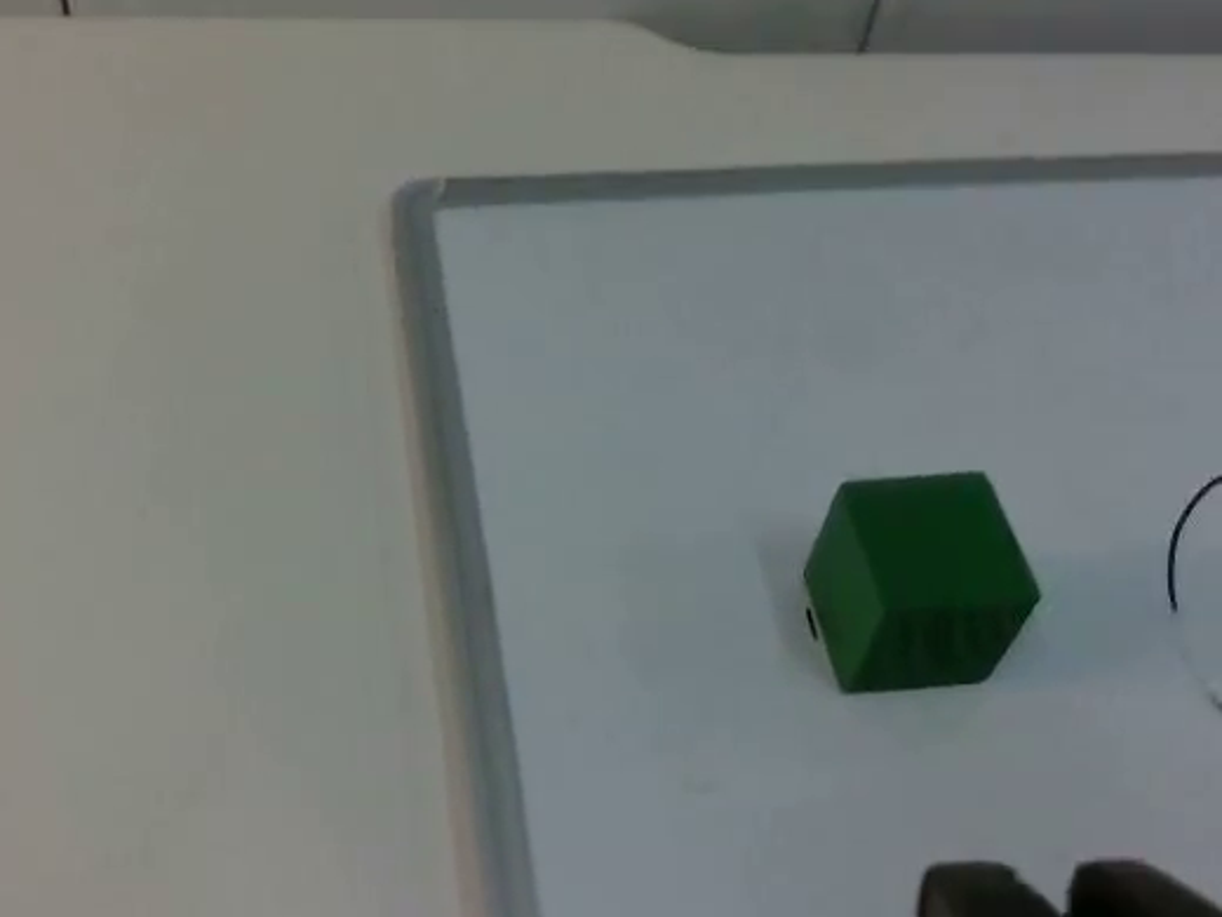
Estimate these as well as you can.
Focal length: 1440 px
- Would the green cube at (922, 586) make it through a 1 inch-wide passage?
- no
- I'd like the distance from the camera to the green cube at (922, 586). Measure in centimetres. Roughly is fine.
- 43 centimetres
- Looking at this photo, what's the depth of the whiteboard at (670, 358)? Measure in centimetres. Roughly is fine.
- 56 centimetres
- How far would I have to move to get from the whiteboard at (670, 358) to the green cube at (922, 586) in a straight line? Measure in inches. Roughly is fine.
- 7 inches
